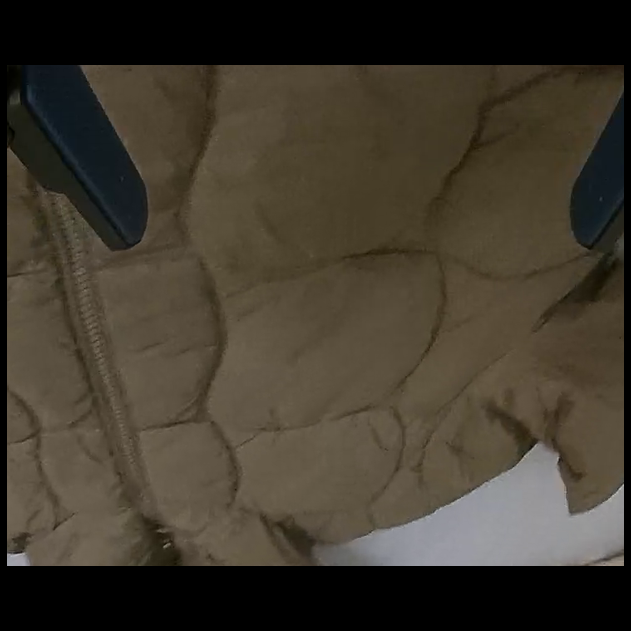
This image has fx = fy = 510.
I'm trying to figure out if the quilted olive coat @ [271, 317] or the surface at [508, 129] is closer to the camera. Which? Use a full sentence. In the depth comparison of the quilted olive coat @ [271, 317] and the surface at [508, 129], the closer one is the surface at [508, 129].
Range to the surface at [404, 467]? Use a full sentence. The distance between the lens and the surface at [404, 467] is 11.9 inches.
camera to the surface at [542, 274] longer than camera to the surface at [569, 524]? No.
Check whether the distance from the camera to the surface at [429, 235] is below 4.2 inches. No.
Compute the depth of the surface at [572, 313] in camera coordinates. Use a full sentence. In camera coordinates, the surface at [572, 313] has a depth of 8.9 inches.
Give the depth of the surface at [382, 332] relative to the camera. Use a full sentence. The picture puts the surface at [382, 332] at a depth of 9.1 inches.
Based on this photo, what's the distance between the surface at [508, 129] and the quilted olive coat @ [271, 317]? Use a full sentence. The estimated distance from the quilted olive coat @ [271, 317] to the surface at [508, 129] is 4.9 inches.
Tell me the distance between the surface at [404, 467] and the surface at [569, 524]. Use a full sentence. In the real scene, the surface at [404, 467] and the surface at [569, 524] are separated by 11.1 inches, point to point.
